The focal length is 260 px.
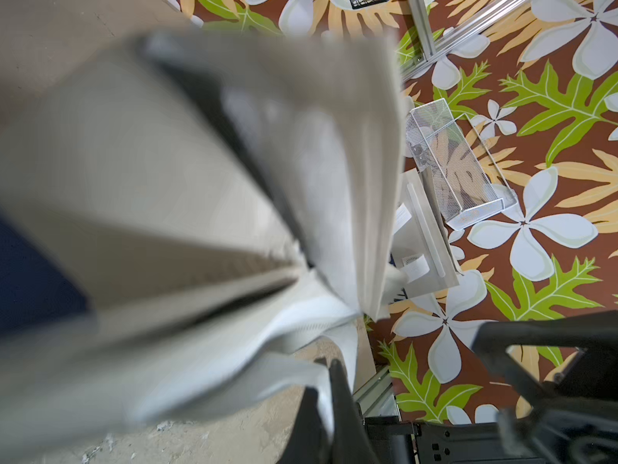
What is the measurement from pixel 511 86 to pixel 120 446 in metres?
0.904

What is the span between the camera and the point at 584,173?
1.616ft

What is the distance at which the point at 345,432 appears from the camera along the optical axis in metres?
0.063

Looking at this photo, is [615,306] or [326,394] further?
[615,306]

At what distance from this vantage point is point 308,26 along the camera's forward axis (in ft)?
1.963

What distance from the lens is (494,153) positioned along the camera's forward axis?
1.959 feet

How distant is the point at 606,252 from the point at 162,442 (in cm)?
76.3

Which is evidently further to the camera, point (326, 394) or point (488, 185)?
point (488, 185)

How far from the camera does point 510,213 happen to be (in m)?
0.564

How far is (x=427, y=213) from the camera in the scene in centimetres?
42.2

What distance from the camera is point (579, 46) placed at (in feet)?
1.717

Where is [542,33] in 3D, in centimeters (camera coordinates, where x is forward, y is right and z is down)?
(57.0, 55.7, -44.3)

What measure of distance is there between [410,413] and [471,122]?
28.20 inches

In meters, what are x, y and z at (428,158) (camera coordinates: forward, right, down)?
(0.612, 0.294, -0.168)

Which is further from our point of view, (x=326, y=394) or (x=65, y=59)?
(x=65, y=59)

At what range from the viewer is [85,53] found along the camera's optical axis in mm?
335

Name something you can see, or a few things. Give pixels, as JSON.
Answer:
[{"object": "blurred bag", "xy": [161, 181]}]

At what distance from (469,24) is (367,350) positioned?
2.760ft
